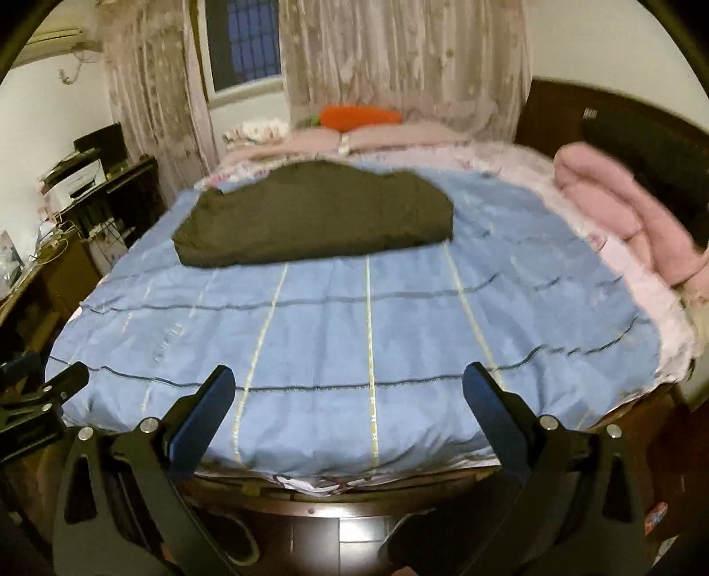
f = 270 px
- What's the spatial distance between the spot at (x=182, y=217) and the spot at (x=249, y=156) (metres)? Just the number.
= 0.646
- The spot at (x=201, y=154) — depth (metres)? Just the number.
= 1.506
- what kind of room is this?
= It looks like a bedroom with a large bed in the middle.
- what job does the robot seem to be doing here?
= probably making the bed or folding bedding
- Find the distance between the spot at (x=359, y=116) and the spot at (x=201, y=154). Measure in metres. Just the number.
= 1.085
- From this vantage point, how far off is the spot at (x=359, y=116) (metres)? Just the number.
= 1.371
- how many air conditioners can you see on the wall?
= just one
